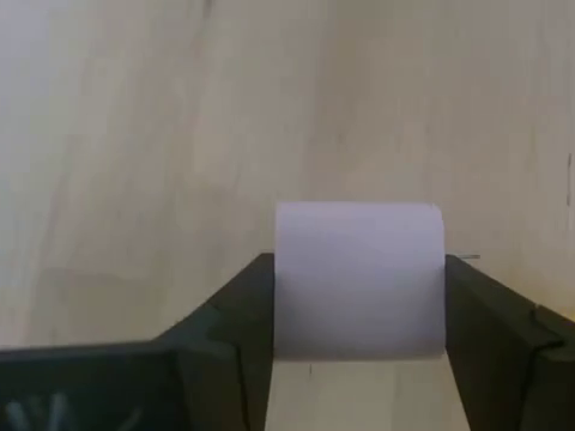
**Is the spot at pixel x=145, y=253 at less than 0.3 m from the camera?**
Yes.

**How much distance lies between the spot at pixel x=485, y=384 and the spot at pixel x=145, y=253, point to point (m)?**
Taking depth into account, the spot at pixel x=485, y=384 and the spot at pixel x=145, y=253 are 0.119 m apart.

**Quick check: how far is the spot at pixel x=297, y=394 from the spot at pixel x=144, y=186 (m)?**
The real-world distance between the spot at pixel x=297, y=394 and the spot at pixel x=144, y=186 is approximately 0.097 m.

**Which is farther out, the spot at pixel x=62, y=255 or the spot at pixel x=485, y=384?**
Of the spot at pixel x=62, y=255 and the spot at pixel x=485, y=384, the camera is farther from the spot at pixel x=62, y=255.

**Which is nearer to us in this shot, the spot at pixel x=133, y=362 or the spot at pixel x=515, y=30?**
Of the spot at pixel x=133, y=362 and the spot at pixel x=515, y=30, the shallower in depth is the spot at pixel x=133, y=362.

